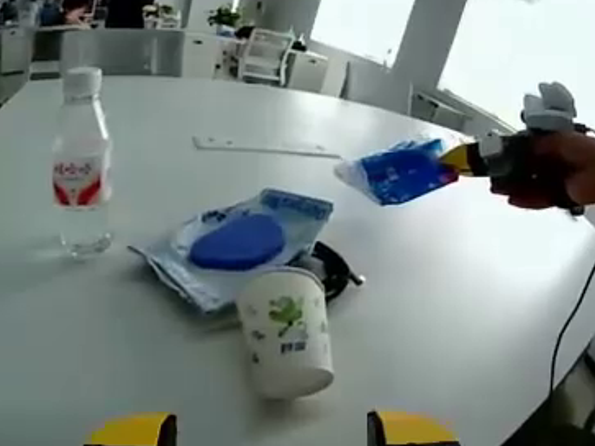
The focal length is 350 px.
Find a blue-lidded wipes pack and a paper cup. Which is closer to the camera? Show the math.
Blue-lidded wipes pack: at (238, 243), depth ≈ 33.8 cm
Paper cup: at (286, 330), depth ≈ 22.2 cm
Depths: 22.2 < 33.8
Closer: paper cup
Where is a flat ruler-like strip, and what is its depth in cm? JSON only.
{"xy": [266, 146], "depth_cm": 61.0}
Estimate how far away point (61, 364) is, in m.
0.21
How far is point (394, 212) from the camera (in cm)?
52.8
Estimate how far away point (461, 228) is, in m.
0.56
